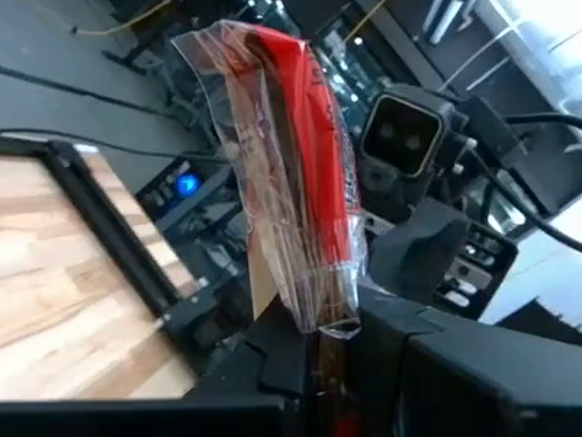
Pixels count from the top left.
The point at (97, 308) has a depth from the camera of 587 mm.
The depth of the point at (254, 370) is 66 mm.
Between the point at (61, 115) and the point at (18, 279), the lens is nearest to the point at (18, 279).
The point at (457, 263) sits 294 mm from the camera.
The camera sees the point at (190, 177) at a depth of 2609 mm.
